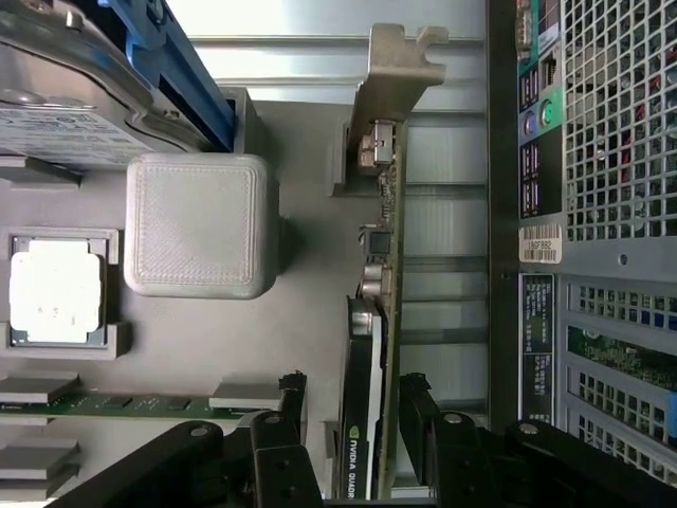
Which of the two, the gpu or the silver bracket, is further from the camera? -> The gpu
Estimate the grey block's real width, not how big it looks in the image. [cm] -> Around 2.9 centimeters
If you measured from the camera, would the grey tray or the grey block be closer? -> The grey block
